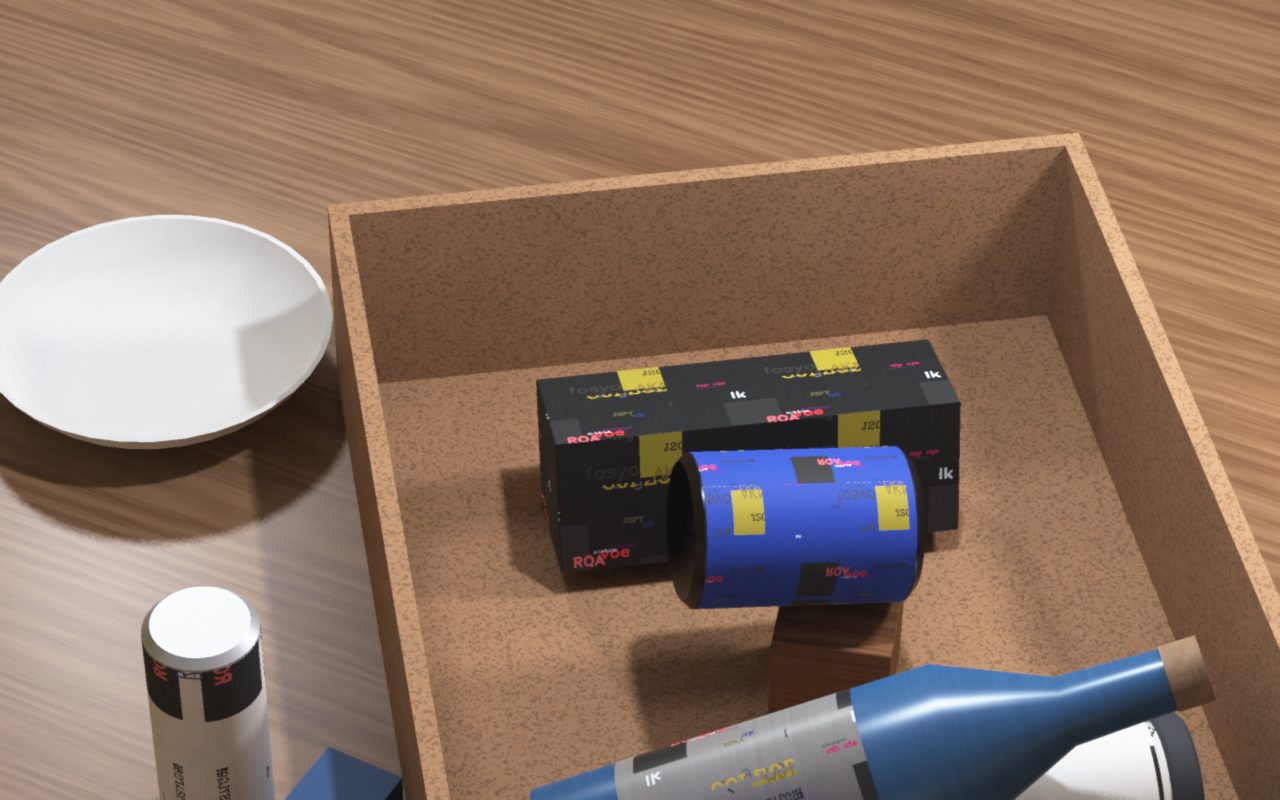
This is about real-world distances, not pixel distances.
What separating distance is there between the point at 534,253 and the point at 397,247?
2.87 inches

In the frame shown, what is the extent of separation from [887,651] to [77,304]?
526 millimetres

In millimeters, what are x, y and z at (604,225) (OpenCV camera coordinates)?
(-19, -91, 1871)

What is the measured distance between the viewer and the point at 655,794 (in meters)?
1.561

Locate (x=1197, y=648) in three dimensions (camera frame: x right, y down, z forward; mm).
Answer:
(243, 108, 1554)

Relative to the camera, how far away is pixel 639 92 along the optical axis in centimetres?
212.1

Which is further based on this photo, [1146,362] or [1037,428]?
[1037,428]

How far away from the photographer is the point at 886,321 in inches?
76.70

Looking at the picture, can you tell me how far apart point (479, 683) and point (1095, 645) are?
0.306m

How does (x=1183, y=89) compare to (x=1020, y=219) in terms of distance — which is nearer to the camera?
(x=1020, y=219)

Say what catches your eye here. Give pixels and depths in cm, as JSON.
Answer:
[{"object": "bowl", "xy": [159, 330], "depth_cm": 194.6}, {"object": "box", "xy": [730, 407], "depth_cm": 177.9}]

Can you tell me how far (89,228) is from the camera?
6.429ft

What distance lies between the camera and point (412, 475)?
6.109 ft

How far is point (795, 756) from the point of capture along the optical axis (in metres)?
1.553

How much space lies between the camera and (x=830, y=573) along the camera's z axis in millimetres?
1663

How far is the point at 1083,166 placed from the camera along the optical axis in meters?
1.874

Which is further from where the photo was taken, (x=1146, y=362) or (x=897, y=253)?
(x=897, y=253)

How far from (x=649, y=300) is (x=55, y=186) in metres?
0.373
